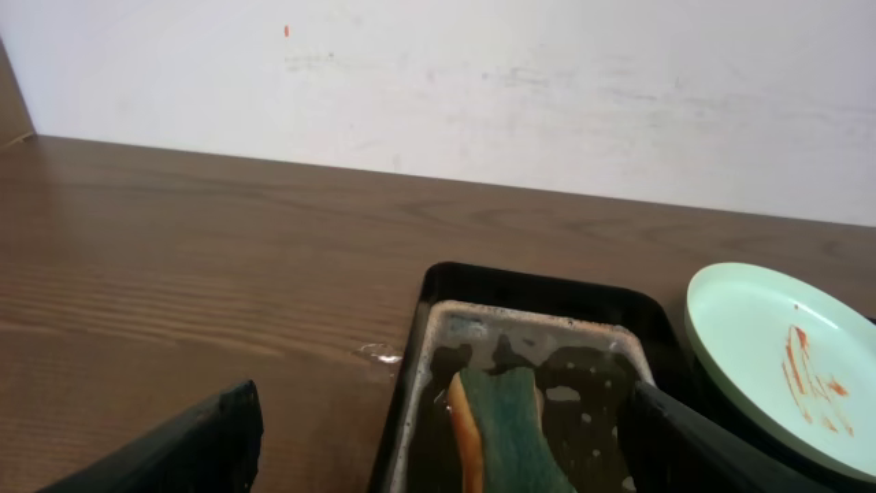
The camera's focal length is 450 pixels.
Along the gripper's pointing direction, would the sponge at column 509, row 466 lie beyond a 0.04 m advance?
Yep.
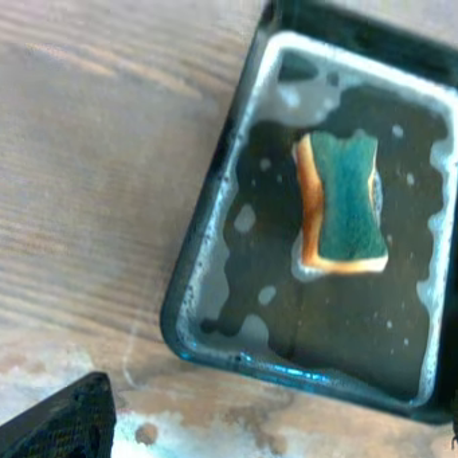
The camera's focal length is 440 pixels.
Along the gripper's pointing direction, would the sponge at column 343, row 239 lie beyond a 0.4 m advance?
Nope.
